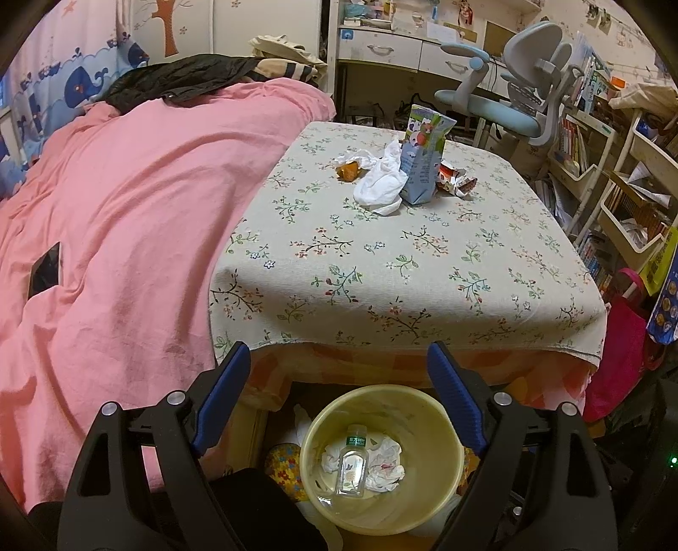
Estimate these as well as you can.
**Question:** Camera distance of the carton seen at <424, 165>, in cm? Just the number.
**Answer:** 29.5

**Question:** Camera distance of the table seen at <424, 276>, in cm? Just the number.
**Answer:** 23.6

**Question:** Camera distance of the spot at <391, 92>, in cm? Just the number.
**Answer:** 148.7

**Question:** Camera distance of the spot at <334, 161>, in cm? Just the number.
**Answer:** 40.1

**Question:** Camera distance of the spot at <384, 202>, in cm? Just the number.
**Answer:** 29.5

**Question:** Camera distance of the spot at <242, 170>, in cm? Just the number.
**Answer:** 32.0

